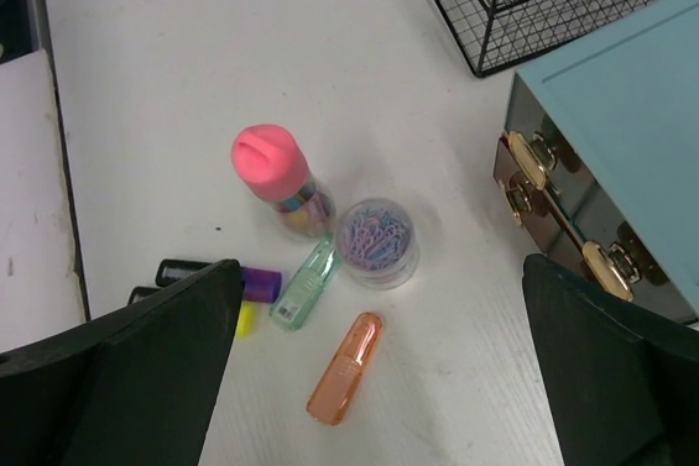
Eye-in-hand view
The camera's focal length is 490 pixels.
How wide must the gripper open to fit around the orange case at (348,367) in centimetres?
roughly 2.6 cm
what's the real distance the teal drawer box at (668,153) to the pink-capped jar at (270,160)
[centimetres]
roughly 22.3 cm
What's the z-distance of the pink-capped jar at (270,160) from the camera in centimetres?
roughly 29.6 cm
What is the longest measurement of the orange case at (348,367) in centimetres?
roughly 8.6 cm
Which one's further back, the teal drawer box at (668,153) or the green case at (306,283)?
the green case
